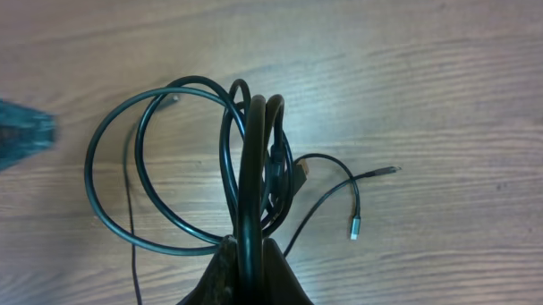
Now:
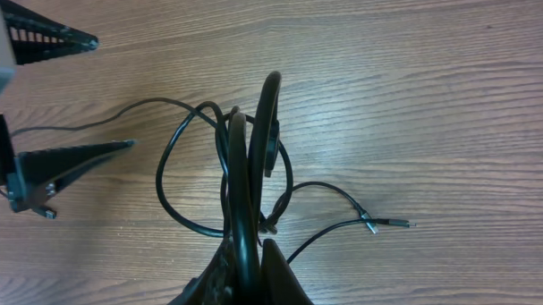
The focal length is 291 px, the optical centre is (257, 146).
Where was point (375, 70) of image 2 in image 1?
[339, 50]
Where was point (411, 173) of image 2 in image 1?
[376, 147]
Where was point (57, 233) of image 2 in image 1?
[29, 228]
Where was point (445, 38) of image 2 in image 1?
[403, 17]
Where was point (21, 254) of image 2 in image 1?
out of view
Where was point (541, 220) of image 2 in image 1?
[491, 184]
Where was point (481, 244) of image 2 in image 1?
[440, 210]
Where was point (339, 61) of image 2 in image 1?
[305, 42]
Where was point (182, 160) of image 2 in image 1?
[156, 146]
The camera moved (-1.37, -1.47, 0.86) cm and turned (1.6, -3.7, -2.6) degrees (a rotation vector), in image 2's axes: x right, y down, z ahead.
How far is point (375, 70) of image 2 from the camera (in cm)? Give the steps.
Same point in image 1: (339, 50)
Lens distortion: small
Without the rotation = (339, 50) rotated by (-1.6, 3.7, 2.6) degrees = (363, 61)
Disparity in x = 363 - 375 = -12 px
Pixels from centre = 363 - 257 = 106 px
Depth = (focal length * move right - pixels from centre * move ahead) / disparity = (291 * (-1.37) - 106 * 0.86) / (-12) = (-398.67 - 91.16) / (-12) = -489.83 / (-12) = 40.8 cm
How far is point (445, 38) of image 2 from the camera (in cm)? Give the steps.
Same point in image 1: (403, 17)
Lens distortion: small
Without the rotation = (403, 17) rotated by (-1.6, 3.7, 2.6) degrees = (431, 29)
Disparity in x = 431 - 445 = -14 px
Pixels from centre = 431 - 257 = 174 px
Depth = (focal length * move right - pixels from centre * move ahead) / disparity = (291 * (-1.37) - 174 * 0.86) / (-14) = (-398.67 - 149.64) / (-14) = -548.31 / (-14) = 39.2 cm
